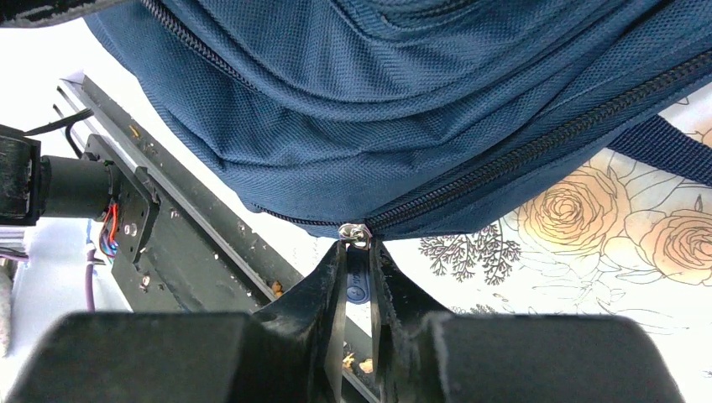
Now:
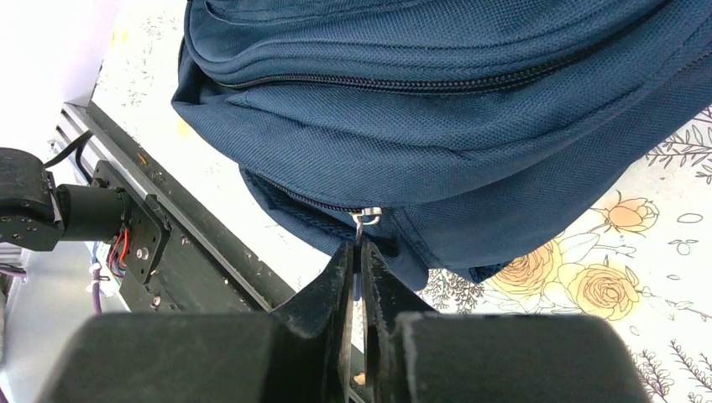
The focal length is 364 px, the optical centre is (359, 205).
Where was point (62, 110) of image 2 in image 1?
[58, 87]
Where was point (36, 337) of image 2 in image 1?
[38, 323]
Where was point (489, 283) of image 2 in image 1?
[528, 242]
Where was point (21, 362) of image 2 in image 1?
[26, 346]
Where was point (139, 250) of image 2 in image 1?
[127, 226]
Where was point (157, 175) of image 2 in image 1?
[149, 146]
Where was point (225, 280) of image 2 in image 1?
[215, 255]
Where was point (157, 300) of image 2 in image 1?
[146, 280]
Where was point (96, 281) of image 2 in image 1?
[90, 263]
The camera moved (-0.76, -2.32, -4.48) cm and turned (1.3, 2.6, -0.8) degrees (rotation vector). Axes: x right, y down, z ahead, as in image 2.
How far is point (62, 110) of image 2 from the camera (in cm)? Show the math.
Same point in image 1: (58, 87)
Lens distortion: small
With the camera's turn undone = (58, 87) rotated by (-1.3, -2.6, 0.8) degrees = (33, 87)
Shift in x = 33 − 62 = -29 px
Pixels from centre = 33 − 359 = -326 px
Depth = (focal length × move right − pixels from centre × move ahead) / shift = (364 × (-0.76) − (-326) × (-4.48)) / (-29) = (-276.64 − 1460.48) / (-29) = -1737.12 / (-29) = 59.9 cm
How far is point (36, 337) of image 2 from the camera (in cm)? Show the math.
Same point in image 1: (38, 323)
Lens distortion: small
With the camera's turn undone = (38, 323) rotated by (-1.3, -2.6, 0.8) degrees = (3, 333)
Shift in x = 3 − 36 = -33 px
Pixels from centre = 3 − 359 = -356 px
Depth = (focal length × move right − pixels from centre × move ahead) / shift = (364 × (-0.76) − (-356) × (-4.48)) / (-33) = (-276.64 − 1594.88) / (-33) = -1871.52 / (-33) = 56.7 cm
